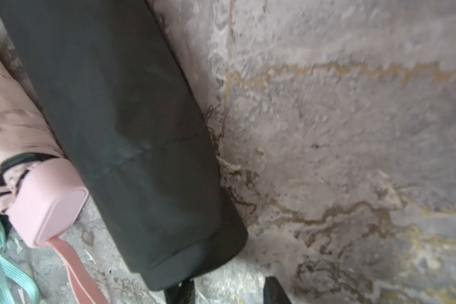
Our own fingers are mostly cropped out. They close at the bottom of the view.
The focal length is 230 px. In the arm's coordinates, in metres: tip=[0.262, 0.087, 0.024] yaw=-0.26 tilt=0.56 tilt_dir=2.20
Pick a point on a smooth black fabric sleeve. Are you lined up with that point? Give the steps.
Smooth black fabric sleeve: pixel (117, 122)
Spot straight below the gripper: (247, 272)
Gap right in the image ≈ -0.040 m
Gap up in the image ≈ 0.066 m
Image right, in the arm's axes = (cos(yaw), sin(yaw)) = (cos(-0.26), sin(-0.26)) = (0.966, -0.257)
Image up, in the arm's axes = (-sin(yaw), cos(yaw)) = (0.257, 0.966)
Move = gap right × image right + gap up × image up = -0.040 × (0.966, -0.257) + 0.066 × (0.257, 0.966) = (-0.022, 0.074) m
Target = tip + move = (0.262, 0.087) + (-0.022, 0.074) = (0.240, 0.161) m
Length of the move = √((-0.022)² + 0.074²) = 0.077 m
Lined up (within 0.02 m)? 0.077 ≥ 0.02, so no
